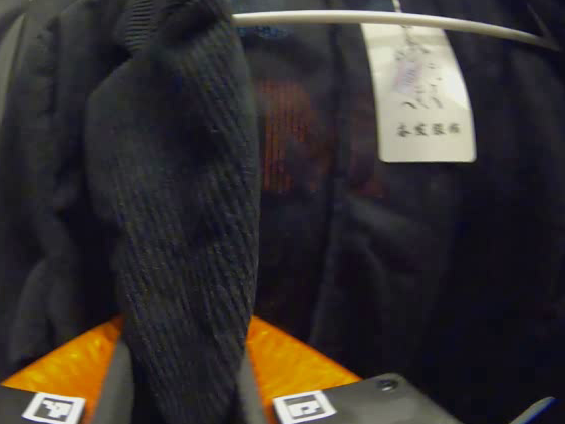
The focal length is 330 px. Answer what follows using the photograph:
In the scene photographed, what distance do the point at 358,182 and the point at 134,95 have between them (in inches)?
4.09

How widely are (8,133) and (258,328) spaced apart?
16.9 cm

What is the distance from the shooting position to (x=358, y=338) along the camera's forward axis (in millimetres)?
138

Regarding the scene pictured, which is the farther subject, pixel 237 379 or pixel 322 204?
pixel 322 204

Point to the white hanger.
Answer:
[382,16]

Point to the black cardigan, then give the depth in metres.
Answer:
(182, 206), 0.105 metres

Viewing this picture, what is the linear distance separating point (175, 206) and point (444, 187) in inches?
4.49

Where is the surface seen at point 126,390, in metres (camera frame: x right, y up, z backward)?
(-0.044, -0.070, -0.083)

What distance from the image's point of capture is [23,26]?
60.2 centimetres

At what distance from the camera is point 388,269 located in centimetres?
13.6

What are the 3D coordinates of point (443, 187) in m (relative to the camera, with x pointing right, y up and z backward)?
(0.074, 0.009, -0.132)

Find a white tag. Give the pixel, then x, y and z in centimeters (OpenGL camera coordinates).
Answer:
(419, 106), at (6.7, 5.0, -13.2)

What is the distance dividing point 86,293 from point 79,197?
2.16 inches

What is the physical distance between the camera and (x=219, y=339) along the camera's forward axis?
9.9cm

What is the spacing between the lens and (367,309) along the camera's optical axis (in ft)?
0.451

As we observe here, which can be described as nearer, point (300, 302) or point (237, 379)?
point (237, 379)

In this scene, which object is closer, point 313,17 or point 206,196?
point 206,196

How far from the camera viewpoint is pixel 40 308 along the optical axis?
119 mm

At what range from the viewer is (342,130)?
13.9cm

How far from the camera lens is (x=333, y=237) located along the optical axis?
14.1 cm
